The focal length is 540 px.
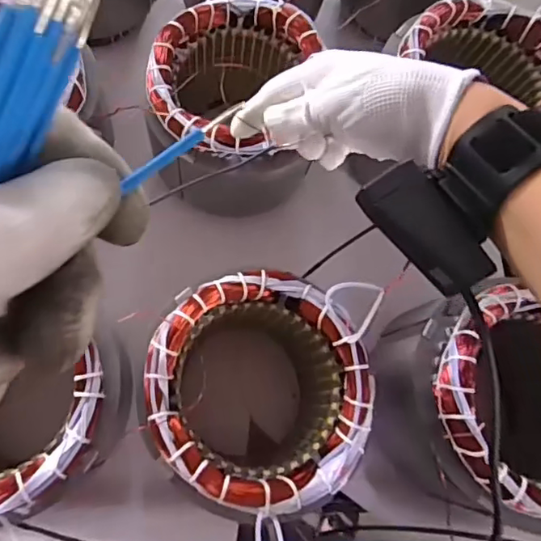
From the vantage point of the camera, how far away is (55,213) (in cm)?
10.7

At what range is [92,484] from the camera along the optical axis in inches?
17.95

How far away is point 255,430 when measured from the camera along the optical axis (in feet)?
1.626

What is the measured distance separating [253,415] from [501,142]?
32.6cm

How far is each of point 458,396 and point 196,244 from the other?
0.875 feet

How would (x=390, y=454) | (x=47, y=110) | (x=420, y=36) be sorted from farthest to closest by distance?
(x=390, y=454), (x=420, y=36), (x=47, y=110)

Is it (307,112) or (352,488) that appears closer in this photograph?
(307,112)

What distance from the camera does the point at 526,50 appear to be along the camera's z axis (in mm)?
457

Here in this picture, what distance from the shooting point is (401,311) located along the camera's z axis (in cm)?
52.4

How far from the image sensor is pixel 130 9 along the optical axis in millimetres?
543

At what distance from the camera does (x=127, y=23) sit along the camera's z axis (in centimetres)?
54.8

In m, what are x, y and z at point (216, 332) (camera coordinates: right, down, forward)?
(-0.053, 0.056, 0.519)

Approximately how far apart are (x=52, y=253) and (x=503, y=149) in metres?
0.224

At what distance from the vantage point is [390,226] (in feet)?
0.939

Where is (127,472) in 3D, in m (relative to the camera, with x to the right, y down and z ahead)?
(-0.121, 0.164, 0.466)

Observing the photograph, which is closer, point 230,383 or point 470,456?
point 470,456

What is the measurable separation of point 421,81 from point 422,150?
3.8 centimetres

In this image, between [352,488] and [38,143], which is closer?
[38,143]

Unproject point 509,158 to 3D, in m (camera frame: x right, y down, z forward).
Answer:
(0.110, -0.054, 0.261)

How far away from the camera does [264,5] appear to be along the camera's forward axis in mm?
409

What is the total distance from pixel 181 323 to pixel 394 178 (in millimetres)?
157

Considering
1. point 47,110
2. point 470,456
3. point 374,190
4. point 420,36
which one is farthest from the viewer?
point 420,36

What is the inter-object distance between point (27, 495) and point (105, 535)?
15.4cm
